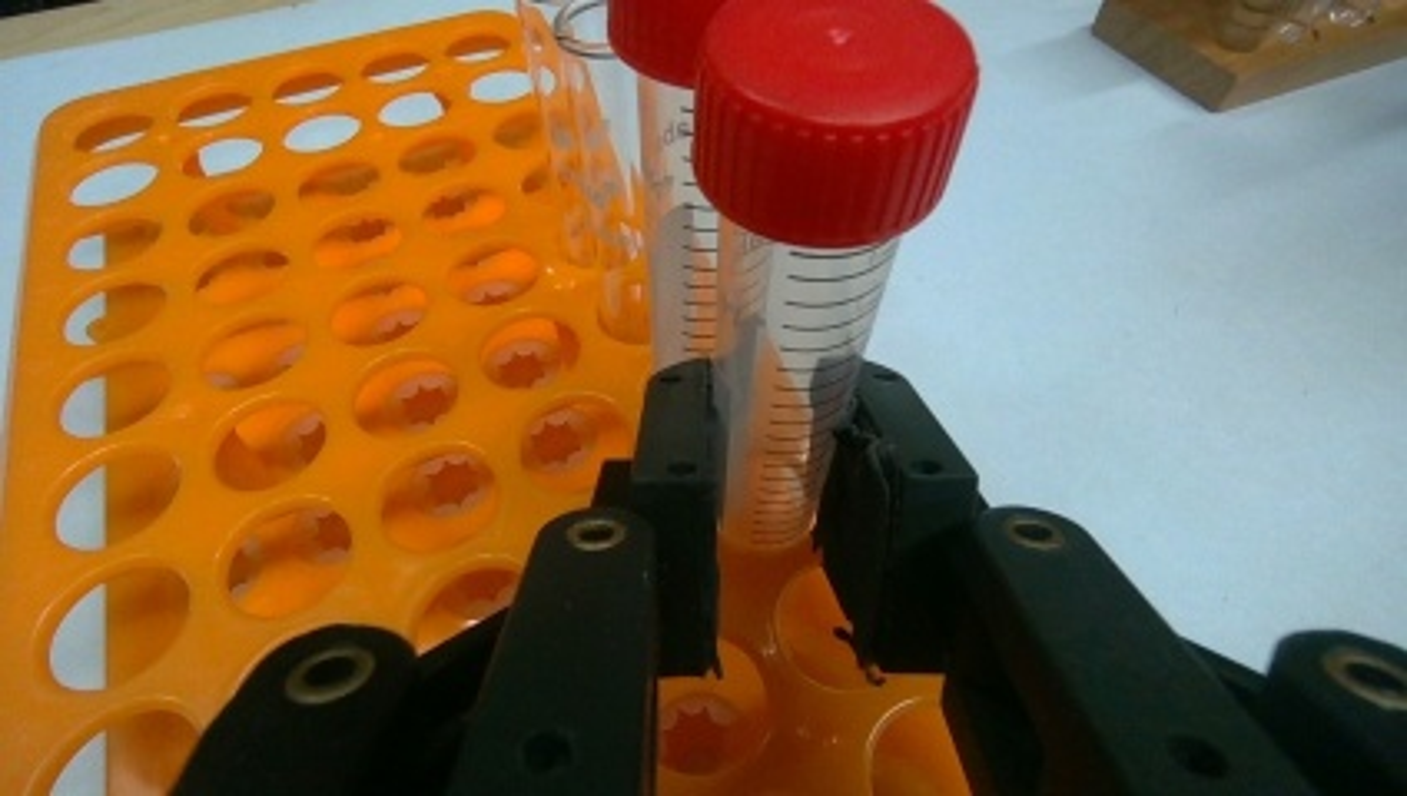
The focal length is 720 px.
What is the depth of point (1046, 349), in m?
0.195
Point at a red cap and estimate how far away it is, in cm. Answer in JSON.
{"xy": [837, 77], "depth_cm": 4.3}
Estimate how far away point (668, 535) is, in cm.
7.6
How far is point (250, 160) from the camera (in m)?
0.169
